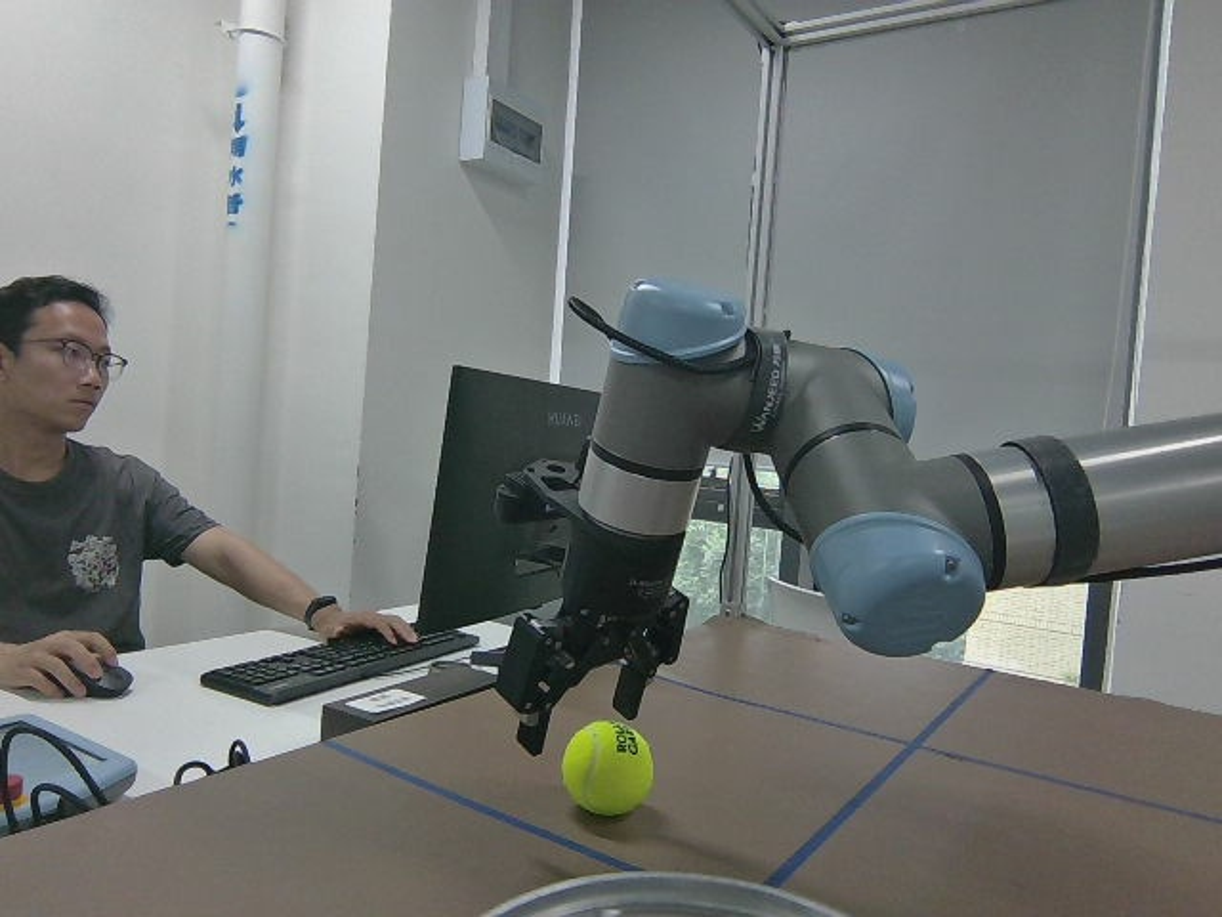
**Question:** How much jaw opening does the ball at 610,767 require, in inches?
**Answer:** Around 2.7 in across.

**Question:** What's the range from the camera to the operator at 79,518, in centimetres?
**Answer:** The depth is 145.0 cm.

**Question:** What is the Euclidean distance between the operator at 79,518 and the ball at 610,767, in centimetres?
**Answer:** 118.9 cm or so.

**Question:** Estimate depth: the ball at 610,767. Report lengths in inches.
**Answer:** Roughly 25.6 in.

